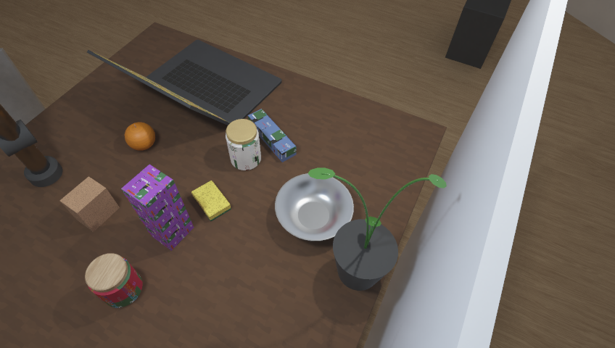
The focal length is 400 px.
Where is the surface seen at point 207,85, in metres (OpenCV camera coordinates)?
(-0.306, -0.270, 1.237)

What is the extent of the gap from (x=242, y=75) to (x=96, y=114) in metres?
0.443

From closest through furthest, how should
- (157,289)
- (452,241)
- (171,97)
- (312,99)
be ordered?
(452,241) → (157,289) → (171,97) → (312,99)

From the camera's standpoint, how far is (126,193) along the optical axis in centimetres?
78.9

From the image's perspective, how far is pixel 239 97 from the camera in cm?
120.9

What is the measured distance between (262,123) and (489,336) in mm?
905

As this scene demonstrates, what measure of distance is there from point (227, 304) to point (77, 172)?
548mm

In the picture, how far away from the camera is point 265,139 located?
43.76 inches

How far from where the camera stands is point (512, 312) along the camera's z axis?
5.782ft

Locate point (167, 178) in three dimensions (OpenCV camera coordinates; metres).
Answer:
(-0.280, 0.009, 0.803)

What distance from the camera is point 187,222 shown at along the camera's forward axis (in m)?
0.930

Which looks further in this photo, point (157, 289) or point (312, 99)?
point (312, 99)

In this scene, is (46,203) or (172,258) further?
(46,203)

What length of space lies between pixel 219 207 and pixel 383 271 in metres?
0.419

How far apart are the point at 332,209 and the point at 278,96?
432mm

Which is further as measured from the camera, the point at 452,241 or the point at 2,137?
the point at 2,137

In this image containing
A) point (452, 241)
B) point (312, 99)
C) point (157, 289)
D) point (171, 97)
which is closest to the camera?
point (452, 241)

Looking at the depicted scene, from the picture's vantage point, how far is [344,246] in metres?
0.816

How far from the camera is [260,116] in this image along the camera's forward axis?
1132 mm

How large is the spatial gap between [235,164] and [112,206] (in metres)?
0.310

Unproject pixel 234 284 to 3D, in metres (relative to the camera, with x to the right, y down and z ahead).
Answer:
(-0.161, 0.244, 0.887)

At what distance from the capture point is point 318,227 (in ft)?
3.184

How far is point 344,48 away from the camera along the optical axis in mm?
2802
